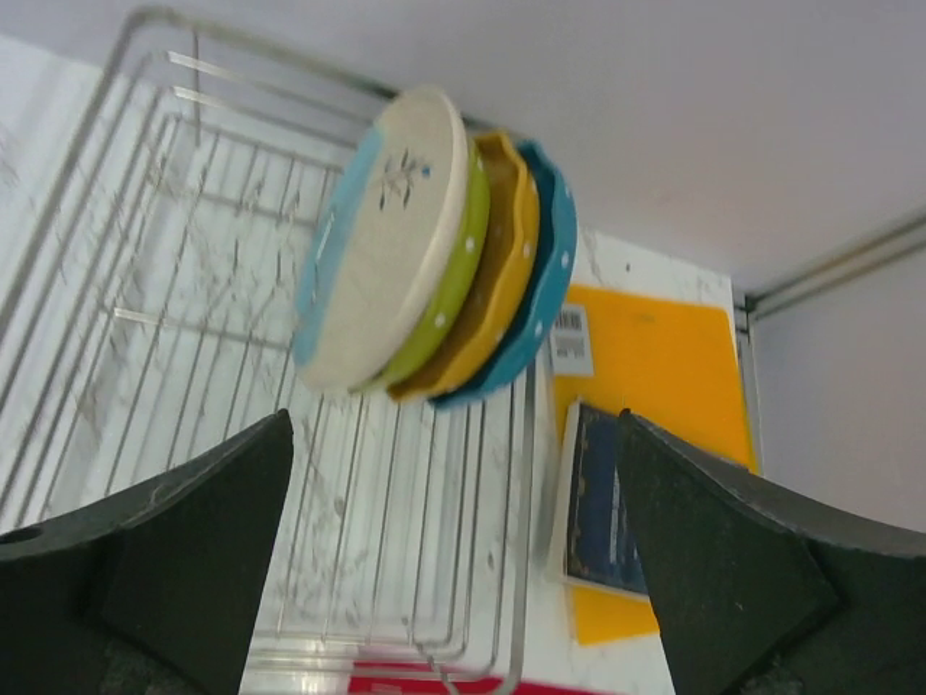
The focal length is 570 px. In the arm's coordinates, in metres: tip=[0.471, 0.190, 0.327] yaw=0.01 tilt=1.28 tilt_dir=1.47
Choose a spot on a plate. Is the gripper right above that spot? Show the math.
Plate: pixel (384, 239)
Going straight down, the gripper lands at: (313, 531)
Gap right in the image ~ 0.009 m
Gap up in the image ~ 0.153 m
Image right, in the arm's axes = (cos(yaw), sin(yaw)) = (cos(0.01), sin(0.01)) = (1.000, 0.010)
Image up, in the arm's axes = (-sin(yaw), cos(yaw)) = (-0.010, 1.000)
Move = gap right * image right + gap up * image up = 0.009 * (1.000, 0.010) + 0.153 * (-0.010, 1.000) = (0.007, 0.153) m
New position = tip + move = (0.471, 0.190) + (0.007, 0.153) = (0.478, 0.343) m
Distance to move = sqrt(0.007**2 + 0.153**2) = 0.153 m
Lined up (within 0.02 m)? 0.153 >= 0.02, so no
